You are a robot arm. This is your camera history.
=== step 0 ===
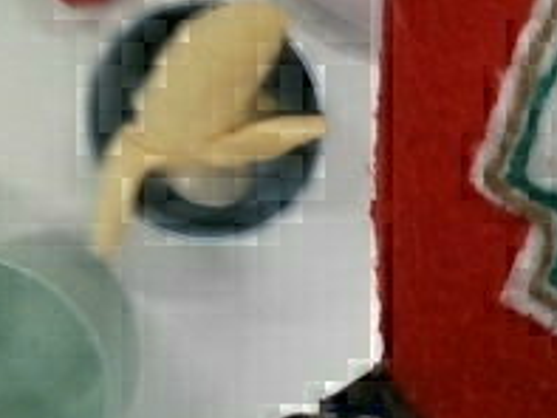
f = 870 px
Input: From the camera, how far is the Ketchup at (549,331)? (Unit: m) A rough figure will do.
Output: Approx. 0.11 metres
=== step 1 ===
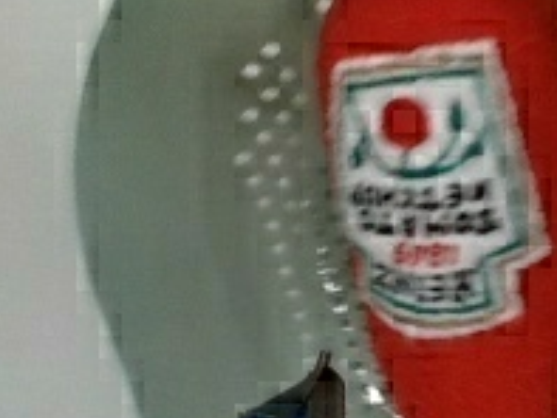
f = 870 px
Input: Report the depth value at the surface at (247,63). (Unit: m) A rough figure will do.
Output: Approx. 0.28 metres
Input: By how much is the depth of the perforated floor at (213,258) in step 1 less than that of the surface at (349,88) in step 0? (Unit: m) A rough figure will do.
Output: 0.16 metres
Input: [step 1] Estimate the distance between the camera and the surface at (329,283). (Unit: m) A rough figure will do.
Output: Approx. 0.29 metres
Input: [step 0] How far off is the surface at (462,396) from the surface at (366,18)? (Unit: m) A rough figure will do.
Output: Approx. 0.35 metres
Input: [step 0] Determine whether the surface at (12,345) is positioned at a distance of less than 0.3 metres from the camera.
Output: No
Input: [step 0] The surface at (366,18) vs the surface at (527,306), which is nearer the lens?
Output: The surface at (527,306)
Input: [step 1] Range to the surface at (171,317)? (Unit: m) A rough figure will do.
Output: Approx. 0.30 metres
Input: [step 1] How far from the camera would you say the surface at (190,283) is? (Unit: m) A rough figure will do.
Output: Approx. 0.29 metres
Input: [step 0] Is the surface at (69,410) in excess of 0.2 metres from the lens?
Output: Yes
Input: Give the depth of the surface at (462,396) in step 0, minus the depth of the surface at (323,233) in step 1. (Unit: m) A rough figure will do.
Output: -0.16 metres
